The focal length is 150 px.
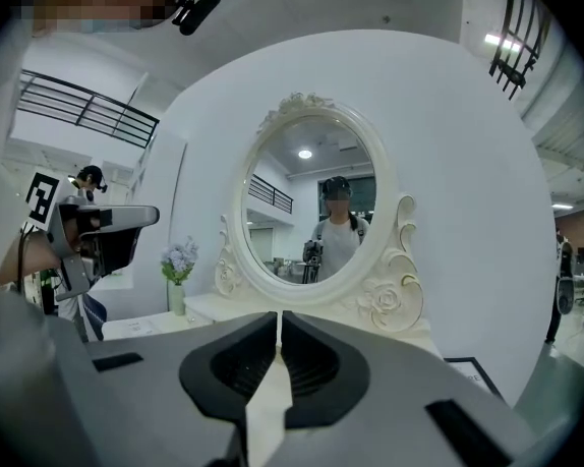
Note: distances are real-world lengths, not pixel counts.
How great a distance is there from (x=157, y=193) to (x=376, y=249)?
4.064 feet

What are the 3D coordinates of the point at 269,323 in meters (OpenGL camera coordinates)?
(-0.014, -0.057, -0.088)

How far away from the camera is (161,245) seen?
841 mm

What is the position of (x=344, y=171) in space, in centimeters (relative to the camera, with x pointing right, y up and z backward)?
(15.1, 17.9, -41.7)

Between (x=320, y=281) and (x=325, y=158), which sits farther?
(x=325, y=158)

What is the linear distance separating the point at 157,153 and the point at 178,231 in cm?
59.7

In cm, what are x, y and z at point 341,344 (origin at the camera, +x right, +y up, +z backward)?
(2.3, -5.1, -6.0)

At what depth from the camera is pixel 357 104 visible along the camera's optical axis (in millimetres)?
369

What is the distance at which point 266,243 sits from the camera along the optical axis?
514 millimetres

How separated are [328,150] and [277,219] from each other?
0.28 meters

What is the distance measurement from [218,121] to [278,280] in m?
0.98

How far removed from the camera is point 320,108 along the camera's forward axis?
0.41 metres

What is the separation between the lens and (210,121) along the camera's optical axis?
83.3 cm

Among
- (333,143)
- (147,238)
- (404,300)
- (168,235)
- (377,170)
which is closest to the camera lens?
(404,300)

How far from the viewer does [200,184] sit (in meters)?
0.75

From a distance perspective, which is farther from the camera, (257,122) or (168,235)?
(168,235)

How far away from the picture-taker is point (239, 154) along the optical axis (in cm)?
60.4

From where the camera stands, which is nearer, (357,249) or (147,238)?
(357,249)

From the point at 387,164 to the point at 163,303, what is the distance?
1.38 metres

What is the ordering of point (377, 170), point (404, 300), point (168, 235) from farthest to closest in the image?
point (168, 235), point (377, 170), point (404, 300)

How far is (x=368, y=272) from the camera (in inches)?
12.54

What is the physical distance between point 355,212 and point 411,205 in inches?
5.30

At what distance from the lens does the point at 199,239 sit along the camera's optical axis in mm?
689
